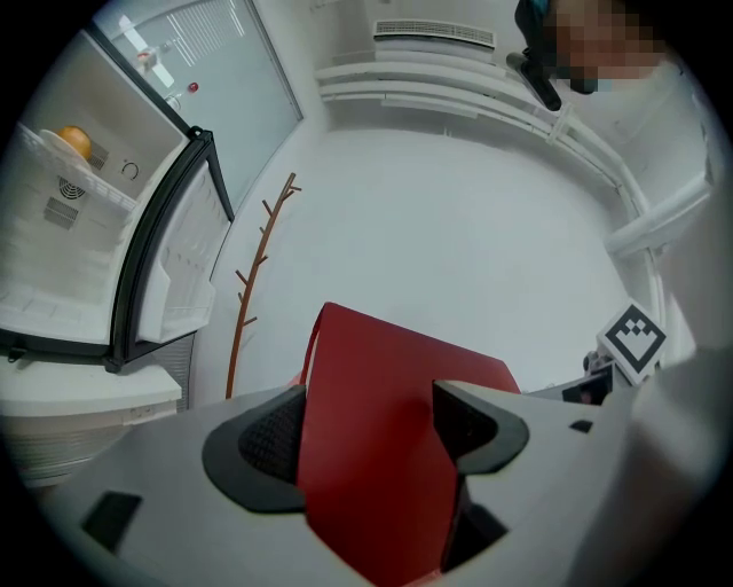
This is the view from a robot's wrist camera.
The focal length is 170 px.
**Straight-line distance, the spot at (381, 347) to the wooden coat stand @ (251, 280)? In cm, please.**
88.7 cm

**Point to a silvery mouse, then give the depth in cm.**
not in the image

